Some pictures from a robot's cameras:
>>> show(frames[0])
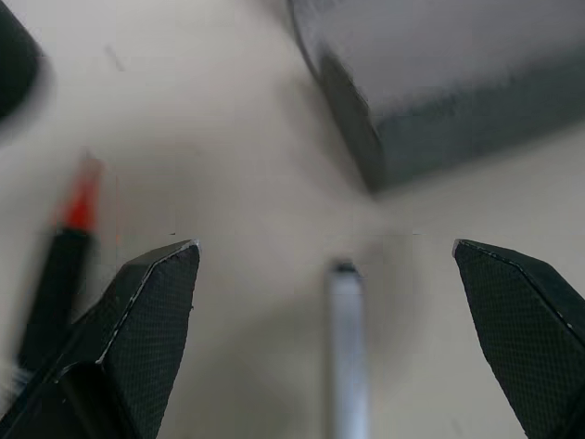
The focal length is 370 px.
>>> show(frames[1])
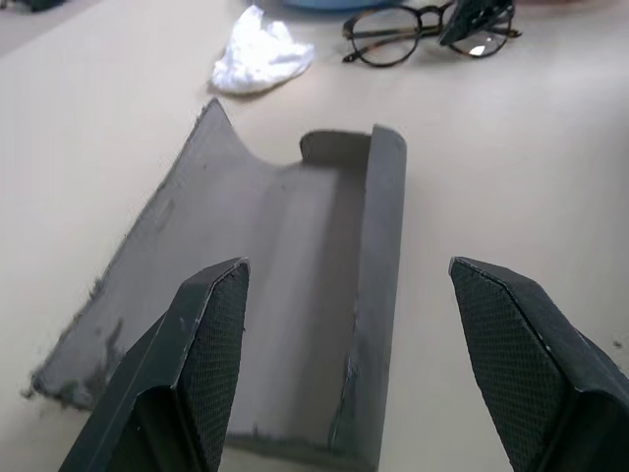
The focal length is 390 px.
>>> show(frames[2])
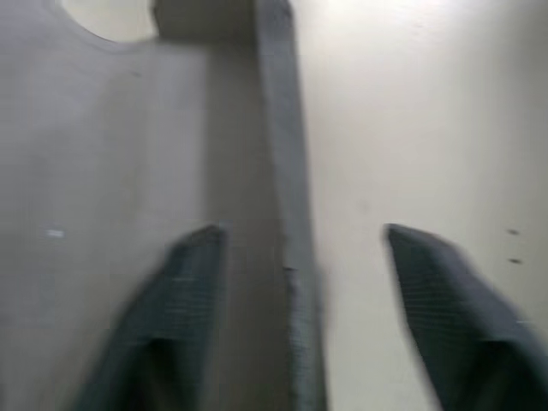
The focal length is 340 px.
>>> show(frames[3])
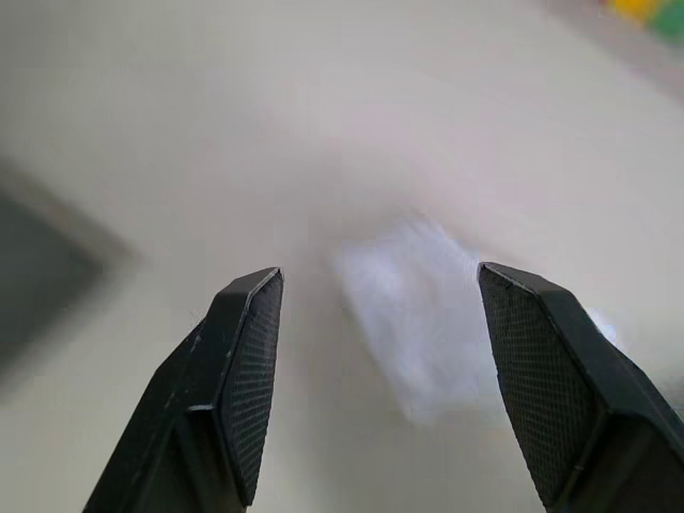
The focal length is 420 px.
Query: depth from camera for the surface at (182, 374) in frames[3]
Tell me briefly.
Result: Roughly 2.5 inches from the viewpoint.
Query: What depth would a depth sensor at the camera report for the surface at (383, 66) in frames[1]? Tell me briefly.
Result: Estimated at 10.8 inches.
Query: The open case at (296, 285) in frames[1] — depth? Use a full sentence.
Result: The camera is 6.7 inches from the open case at (296, 285) in frames[1].
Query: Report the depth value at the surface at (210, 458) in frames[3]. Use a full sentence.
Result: The camera is 2.4 inches from the surface at (210, 458) in frames[3].
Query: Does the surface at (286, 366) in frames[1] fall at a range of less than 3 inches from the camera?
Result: No.
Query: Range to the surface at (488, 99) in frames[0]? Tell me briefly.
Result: About 4.3 inches.
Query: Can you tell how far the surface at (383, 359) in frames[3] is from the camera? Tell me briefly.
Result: I'd estimate 5.5 inches.
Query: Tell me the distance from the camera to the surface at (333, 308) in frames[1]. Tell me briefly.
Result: 6.3 inches from the camera.
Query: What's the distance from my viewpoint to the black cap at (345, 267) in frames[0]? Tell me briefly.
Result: The depth is 4.6 inches.
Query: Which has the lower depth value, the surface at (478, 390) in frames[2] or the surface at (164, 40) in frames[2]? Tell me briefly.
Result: The surface at (478, 390) in frames[2].
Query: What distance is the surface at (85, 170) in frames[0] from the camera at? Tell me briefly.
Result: It's roughly 5.4 inches from the lens.
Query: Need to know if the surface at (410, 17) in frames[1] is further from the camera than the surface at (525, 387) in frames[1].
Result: Yes.
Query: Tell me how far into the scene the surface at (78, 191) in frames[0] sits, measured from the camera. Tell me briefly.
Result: Approximately 5.3 inches.
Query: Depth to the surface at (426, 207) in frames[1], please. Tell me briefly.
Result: Around 7.3 inches.
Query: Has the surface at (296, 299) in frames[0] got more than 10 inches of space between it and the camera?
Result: No.
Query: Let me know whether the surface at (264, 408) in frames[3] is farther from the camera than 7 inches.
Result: No.
